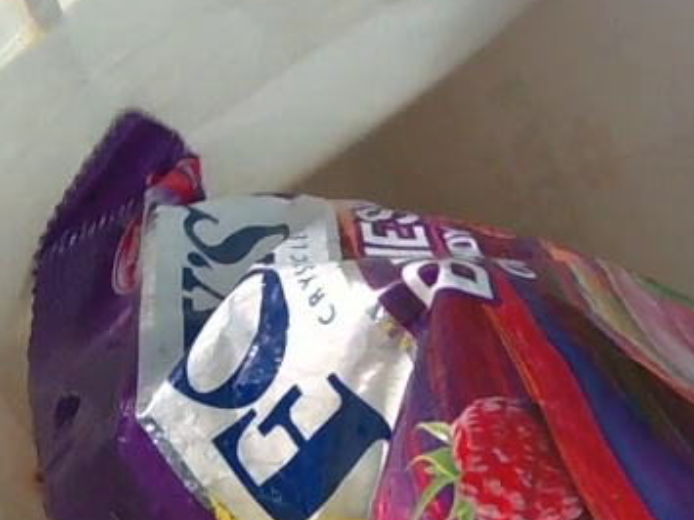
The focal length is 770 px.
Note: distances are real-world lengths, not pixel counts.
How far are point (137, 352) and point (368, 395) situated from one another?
36 millimetres

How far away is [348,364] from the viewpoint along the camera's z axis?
96 millimetres

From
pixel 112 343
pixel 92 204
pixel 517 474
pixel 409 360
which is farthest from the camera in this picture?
pixel 92 204

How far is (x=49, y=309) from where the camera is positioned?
13.5 centimetres

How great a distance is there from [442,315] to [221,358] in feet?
0.099

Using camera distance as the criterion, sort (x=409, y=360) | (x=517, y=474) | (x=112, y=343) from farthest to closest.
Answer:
(x=112, y=343), (x=409, y=360), (x=517, y=474)

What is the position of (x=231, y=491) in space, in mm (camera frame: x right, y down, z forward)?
(-15, 29, 97)

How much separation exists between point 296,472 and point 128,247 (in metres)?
0.055

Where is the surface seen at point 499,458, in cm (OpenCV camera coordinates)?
(1.5, 1.9, 7.4)

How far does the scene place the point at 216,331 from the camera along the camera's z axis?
10.3cm

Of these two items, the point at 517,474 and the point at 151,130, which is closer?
the point at 517,474

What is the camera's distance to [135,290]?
0.121m

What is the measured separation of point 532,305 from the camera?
97 mm

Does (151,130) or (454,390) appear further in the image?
(151,130)

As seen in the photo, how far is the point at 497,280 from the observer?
10.1 centimetres

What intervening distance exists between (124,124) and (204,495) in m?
0.073

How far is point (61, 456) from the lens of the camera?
114 millimetres

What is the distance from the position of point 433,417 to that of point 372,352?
19mm

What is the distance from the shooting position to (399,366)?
3.70 inches

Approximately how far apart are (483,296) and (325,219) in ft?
0.114

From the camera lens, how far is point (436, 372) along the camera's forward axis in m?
0.084

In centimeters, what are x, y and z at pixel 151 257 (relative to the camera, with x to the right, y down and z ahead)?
(-3.2, 0.0, 12.4)
